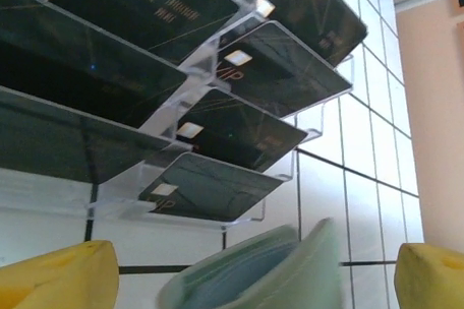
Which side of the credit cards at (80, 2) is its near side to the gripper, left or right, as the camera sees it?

Right.

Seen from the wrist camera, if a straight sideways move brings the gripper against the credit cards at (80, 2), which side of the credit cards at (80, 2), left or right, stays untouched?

Left.

